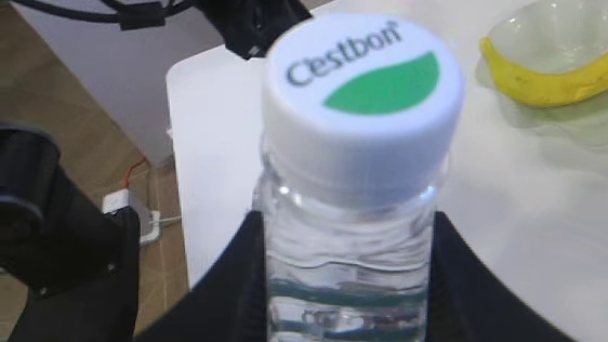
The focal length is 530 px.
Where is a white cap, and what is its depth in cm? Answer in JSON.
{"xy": [364, 88], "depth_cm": 9.7}
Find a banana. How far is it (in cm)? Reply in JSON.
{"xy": [539, 90], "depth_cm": 56.4}
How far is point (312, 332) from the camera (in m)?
0.111
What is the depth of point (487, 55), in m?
0.578
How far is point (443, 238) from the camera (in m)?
0.099
